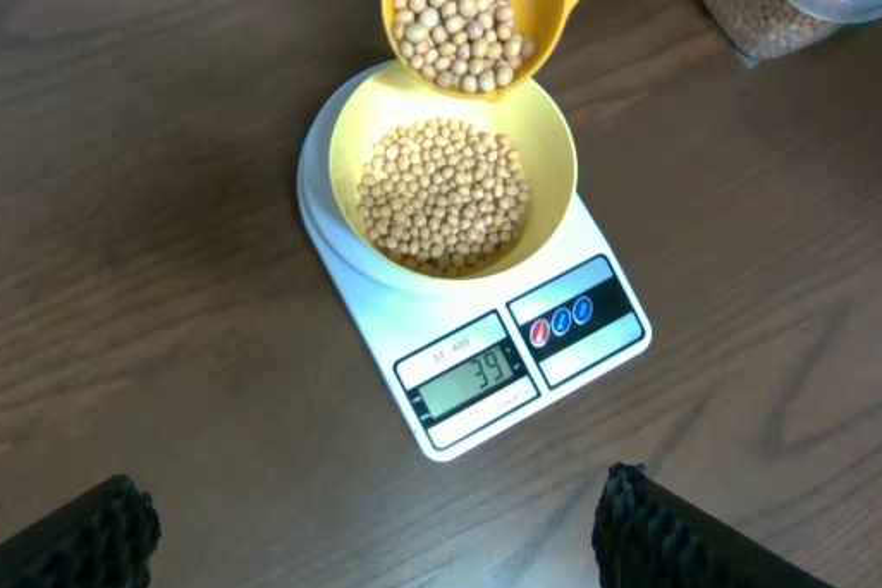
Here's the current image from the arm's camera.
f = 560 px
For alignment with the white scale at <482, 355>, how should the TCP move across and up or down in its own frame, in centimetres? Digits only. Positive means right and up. 6, -9
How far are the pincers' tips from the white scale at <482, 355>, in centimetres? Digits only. 23
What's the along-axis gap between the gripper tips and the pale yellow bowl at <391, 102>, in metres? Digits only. 0.24
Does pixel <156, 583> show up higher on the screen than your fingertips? no
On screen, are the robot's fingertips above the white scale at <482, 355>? no
